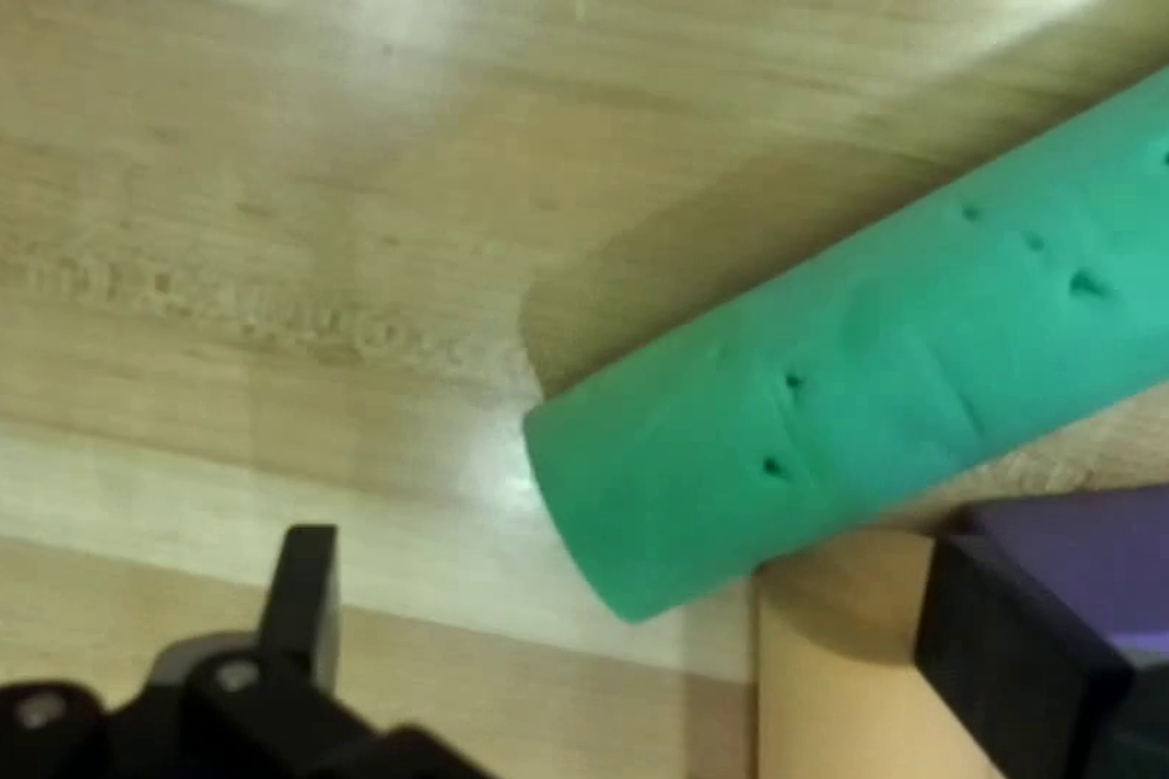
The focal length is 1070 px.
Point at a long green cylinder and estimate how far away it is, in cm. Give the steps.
Pixel: (1159, 236)
Endpoints: (934, 193), (1058, 425)
Size in the image = √((1058 − 934)² + (425 − 193)²) = 263 px
True size ≈ 3.4 cm
Distance = focal length × true size ÷ size in the image = 1070 × 3.4 ÷ 263 = 13.8 cm
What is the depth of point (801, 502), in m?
0.146
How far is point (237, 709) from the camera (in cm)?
10.7
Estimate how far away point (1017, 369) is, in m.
0.135
